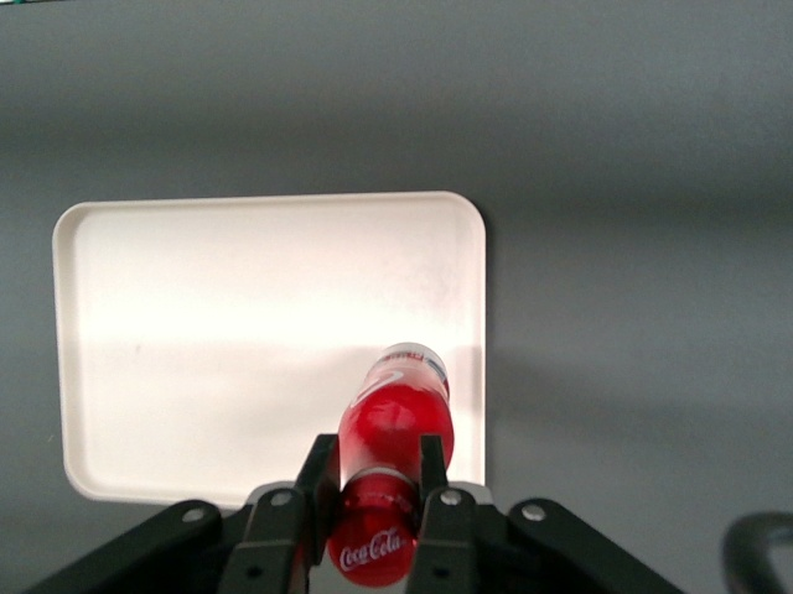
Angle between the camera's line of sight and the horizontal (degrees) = 81
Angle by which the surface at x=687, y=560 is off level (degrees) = 0
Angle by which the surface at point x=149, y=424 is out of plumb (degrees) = 90
